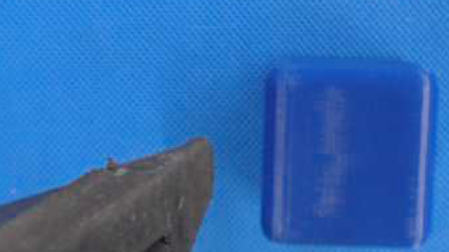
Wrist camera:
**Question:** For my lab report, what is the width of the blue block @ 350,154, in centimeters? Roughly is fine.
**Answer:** 3 cm

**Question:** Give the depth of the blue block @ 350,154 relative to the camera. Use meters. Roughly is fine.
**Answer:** 0.18 m

